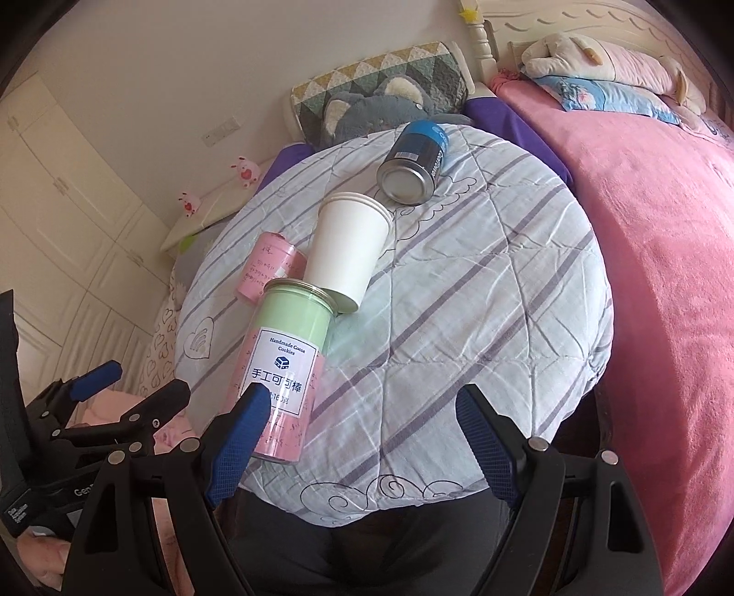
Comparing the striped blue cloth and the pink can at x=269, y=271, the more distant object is the pink can.
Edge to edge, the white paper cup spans 63 mm.
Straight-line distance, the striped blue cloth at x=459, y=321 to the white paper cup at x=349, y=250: 104 mm.
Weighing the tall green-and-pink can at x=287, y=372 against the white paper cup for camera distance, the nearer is the tall green-and-pink can.
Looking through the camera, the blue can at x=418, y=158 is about 256 mm away.
